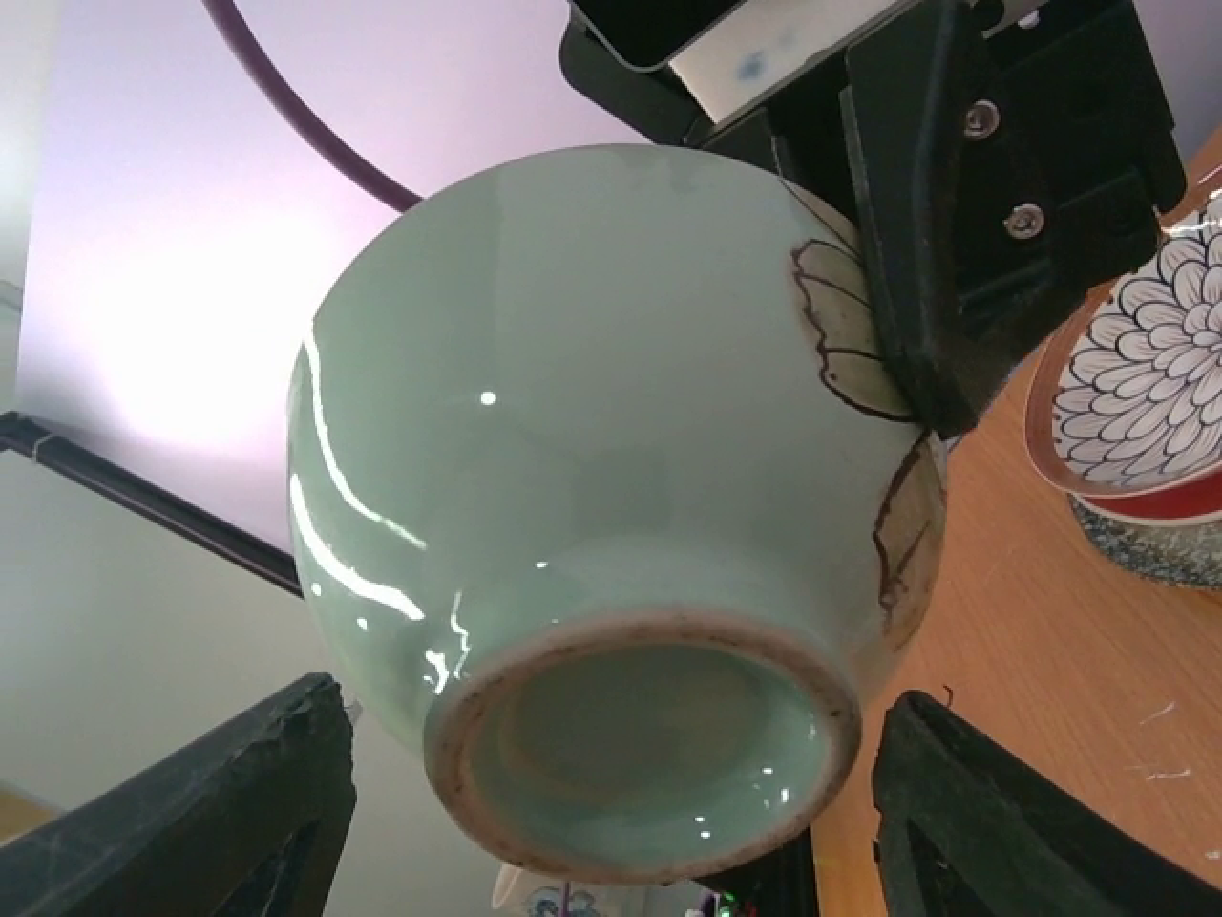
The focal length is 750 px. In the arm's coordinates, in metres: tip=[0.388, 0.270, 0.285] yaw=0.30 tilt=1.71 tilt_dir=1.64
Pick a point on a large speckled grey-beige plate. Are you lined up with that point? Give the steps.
Large speckled grey-beige plate: at (1169, 543)
Going straight down, the gripper lands at: (628, 713)
Error right in the image ≈ 0.079 m
Error up in the image ≈ 0.272 m
Image right, in the arm's axes = (cos(yaw), sin(yaw)) = (cos(0.30), sin(0.30)) = (0.955, 0.296)
Image up, in the arm's axes = (-sin(yaw), cos(yaw)) = (-0.296, 0.955)
Move = error right · image right + error up · image up = 0.079 · (0.955, 0.296) + 0.272 · (-0.296, 0.955) = (-0.005, 0.283) m
New position = tip + move = (0.388, 0.270) + (-0.005, 0.283) = (0.383, 0.553) m
Distance to move = √((-0.005)² + 0.283²) = 0.283 m
Lined up (within 0.02 m)? 0.283 ≥ 0.02, so no
